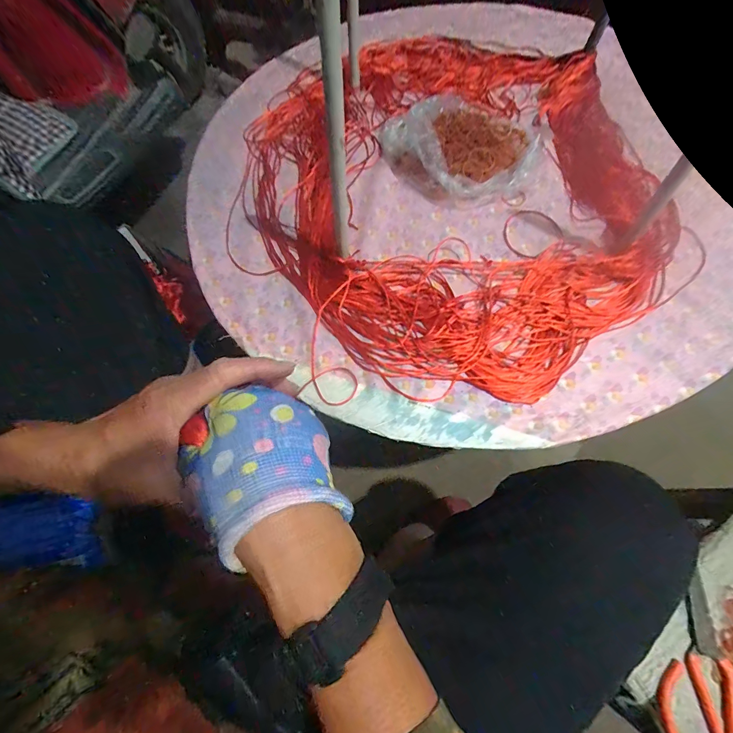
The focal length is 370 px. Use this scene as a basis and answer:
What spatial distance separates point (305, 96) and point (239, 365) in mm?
548

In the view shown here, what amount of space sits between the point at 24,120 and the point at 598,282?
112.9cm

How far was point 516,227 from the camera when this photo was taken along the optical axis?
1.579 feet

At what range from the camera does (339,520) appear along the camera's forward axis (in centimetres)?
21.3

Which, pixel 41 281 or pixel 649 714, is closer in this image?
pixel 649 714

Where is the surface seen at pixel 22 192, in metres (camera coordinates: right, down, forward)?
(-0.550, -0.278, 0.585)

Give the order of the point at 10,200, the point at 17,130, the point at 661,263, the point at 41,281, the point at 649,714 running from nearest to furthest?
the point at 649,714, the point at 661,263, the point at 10,200, the point at 41,281, the point at 17,130

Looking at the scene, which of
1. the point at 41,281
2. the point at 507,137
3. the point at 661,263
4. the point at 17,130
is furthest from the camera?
the point at 17,130

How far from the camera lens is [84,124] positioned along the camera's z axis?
76.5 cm

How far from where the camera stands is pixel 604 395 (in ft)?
1.318

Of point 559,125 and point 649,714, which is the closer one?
point 649,714

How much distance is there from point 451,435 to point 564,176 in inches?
15.38

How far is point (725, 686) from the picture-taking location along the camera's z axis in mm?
355

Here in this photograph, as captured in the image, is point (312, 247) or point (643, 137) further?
point (643, 137)

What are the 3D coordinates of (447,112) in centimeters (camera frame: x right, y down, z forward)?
(11.7, -36.8, 52.9)

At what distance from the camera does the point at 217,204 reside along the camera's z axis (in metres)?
0.546

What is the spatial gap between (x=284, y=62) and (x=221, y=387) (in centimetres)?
65.3

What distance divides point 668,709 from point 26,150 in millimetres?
1356

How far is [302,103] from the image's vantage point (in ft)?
1.911

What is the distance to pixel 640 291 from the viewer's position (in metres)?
0.437

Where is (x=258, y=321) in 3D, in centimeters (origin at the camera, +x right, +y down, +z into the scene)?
(-13.5, -5.6, 45.7)

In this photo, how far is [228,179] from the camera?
1.853 feet

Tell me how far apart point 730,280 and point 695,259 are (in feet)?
0.143
